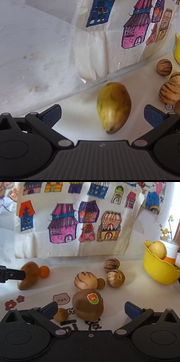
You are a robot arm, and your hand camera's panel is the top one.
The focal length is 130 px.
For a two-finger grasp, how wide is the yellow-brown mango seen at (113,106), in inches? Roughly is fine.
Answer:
About 2 in, judging by the image.
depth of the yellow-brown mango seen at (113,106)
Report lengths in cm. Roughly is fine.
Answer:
Somewhere near 16 cm.
